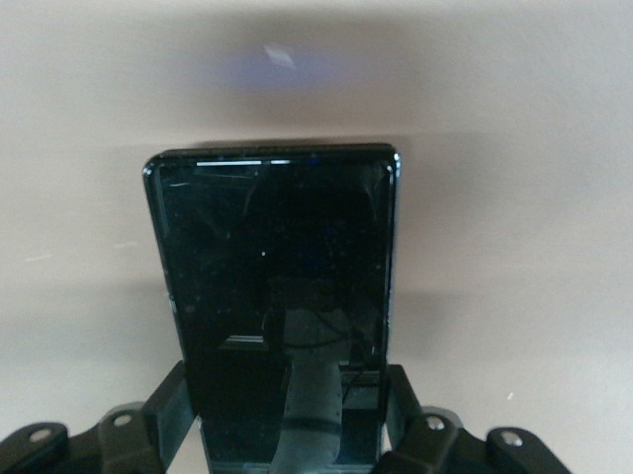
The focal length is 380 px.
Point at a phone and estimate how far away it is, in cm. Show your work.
Position in the image: (275, 234)
Endpoints: (173, 312), (390, 307)
Span in the image = sqrt((390 - 173)^2 + (312 - 307)^2) = 217 px
Real span: about 6.8 cm
Distance = focal length * real span / span in the image = 380 * 6.8 / 217 = 11.9 cm
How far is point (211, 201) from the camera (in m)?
0.105
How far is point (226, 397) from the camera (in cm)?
13.2
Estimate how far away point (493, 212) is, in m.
0.138
